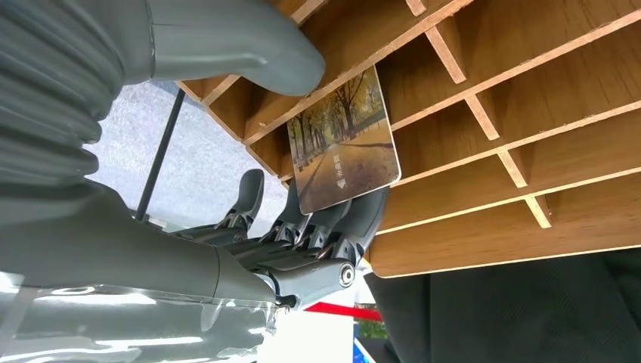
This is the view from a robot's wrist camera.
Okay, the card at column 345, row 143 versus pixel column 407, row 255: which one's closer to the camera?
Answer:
Going with the card at column 345, row 143.
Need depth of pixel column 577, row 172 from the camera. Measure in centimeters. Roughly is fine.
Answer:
It's roughly 11 centimeters from the lens.
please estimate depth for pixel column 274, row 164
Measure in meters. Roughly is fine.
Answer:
0.16 meters or so.
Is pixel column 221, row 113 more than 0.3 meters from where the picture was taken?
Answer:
No.
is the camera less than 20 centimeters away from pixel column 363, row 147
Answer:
Yes.
